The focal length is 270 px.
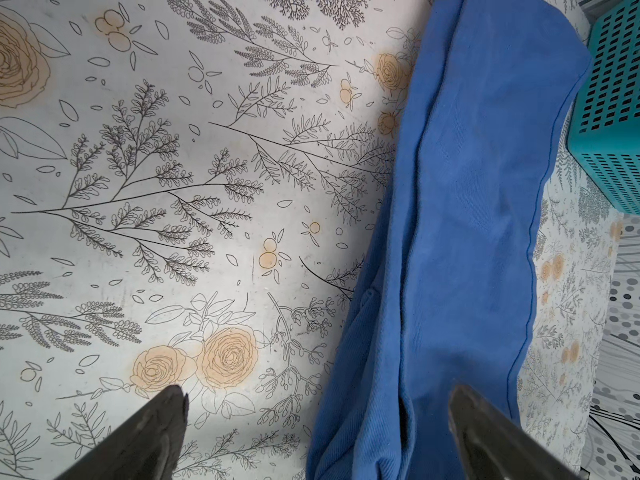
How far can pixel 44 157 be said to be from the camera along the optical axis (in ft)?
0.402

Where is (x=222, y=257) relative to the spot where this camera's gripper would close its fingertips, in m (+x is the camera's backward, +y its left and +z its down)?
(-0.073, 0.059, -0.040)

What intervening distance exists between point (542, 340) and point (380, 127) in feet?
1.362

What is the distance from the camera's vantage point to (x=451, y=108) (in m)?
0.234

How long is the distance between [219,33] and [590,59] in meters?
0.458

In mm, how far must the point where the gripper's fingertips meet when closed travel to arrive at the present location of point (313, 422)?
148

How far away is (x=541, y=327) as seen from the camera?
16.22 inches

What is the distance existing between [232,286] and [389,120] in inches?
6.93

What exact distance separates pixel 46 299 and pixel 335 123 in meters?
0.197

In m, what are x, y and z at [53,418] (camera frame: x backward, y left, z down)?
(-0.132, 0.136, 0.085)

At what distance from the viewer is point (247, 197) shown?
0.569ft

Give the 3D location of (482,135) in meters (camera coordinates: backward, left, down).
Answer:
(-0.265, -0.155, -0.095)

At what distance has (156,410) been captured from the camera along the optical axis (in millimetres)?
78

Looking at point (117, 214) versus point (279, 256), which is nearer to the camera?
point (117, 214)

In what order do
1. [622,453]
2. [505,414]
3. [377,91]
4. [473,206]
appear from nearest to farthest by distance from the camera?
1. [377,91]
2. [473,206]
3. [505,414]
4. [622,453]

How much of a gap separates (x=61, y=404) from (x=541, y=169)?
46.7 centimetres

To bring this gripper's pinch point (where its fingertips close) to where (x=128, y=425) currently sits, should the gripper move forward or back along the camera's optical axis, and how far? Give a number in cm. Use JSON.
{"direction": "back", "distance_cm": 2.4}

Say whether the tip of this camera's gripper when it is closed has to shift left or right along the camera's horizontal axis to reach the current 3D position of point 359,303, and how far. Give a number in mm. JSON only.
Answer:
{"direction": "right", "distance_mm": 35}

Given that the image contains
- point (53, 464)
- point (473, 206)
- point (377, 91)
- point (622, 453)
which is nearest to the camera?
point (53, 464)

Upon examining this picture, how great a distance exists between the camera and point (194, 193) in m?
0.157

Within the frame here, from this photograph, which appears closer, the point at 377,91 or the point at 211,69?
the point at 211,69

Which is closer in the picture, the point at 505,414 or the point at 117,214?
the point at 117,214

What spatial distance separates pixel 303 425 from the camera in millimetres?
210

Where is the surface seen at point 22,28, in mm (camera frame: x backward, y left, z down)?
(-116, 133, -89)

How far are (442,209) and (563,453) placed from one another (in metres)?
0.577

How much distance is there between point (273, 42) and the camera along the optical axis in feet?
0.574

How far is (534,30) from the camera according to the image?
0.294m
